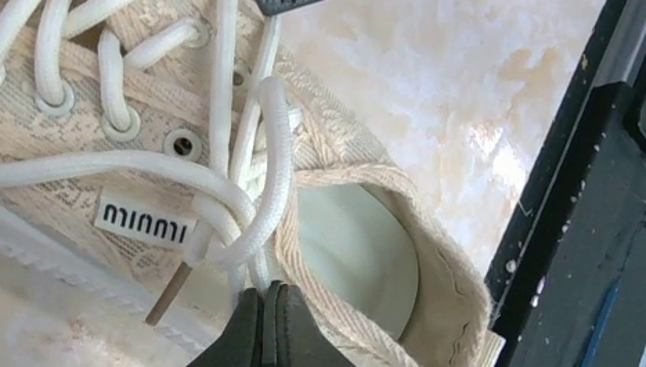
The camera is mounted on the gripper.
(1) Quick one: depth of point (x=350, y=32)? [inches] Roughly is fine. Say it as you would aloud.
Solution: Ten inches
(2) How far back from the lens is point (x=115, y=267)? [inches] Roughly is fine. Say it as you would aloud.
Solution: Six inches
(3) For this image, is point (x=20, y=126) less than 8 inches away from the camera?
Solution: Yes
(4) How do point (x=392, y=267) and point (x=129, y=3) compare, which is closer to the camera?
Solution: Point (x=129, y=3)
